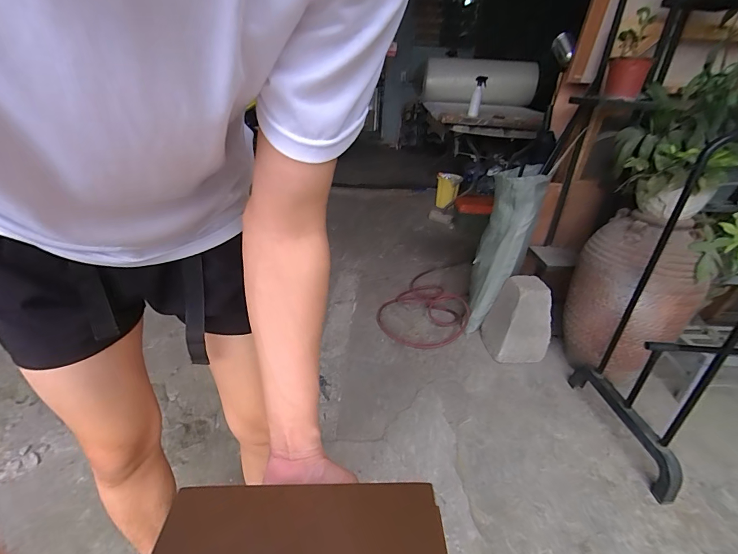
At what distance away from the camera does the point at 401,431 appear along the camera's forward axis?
1166 millimetres

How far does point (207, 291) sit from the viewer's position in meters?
0.493

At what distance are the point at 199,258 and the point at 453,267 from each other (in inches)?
74.23

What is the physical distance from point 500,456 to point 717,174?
3.367 ft

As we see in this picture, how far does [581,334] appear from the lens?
1.343 metres

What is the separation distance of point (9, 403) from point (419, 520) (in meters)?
1.486

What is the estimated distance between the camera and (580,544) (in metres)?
0.904

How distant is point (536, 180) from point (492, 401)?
811 millimetres

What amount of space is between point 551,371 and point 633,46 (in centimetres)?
113.9

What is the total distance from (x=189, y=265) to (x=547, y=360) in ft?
4.569

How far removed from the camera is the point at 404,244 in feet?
8.138

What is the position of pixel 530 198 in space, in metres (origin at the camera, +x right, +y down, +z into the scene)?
(0.572, -0.280, 1.331)

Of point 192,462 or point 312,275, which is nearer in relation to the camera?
point 312,275

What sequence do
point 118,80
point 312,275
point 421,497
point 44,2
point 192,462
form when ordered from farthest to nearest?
point 192,462
point 312,275
point 421,497
point 118,80
point 44,2

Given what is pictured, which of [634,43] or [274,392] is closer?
[274,392]

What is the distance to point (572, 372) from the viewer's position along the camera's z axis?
1391 millimetres

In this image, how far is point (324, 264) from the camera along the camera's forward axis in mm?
378

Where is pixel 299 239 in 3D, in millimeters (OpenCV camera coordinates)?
(-66, -36, 357)

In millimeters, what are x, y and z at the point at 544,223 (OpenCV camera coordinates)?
(766, -236, 1638)

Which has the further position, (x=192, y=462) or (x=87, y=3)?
(x=192, y=462)

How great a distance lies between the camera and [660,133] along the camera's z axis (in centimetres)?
124.4

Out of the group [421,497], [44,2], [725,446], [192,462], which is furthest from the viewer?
[725,446]

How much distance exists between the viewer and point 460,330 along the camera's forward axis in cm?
159.9
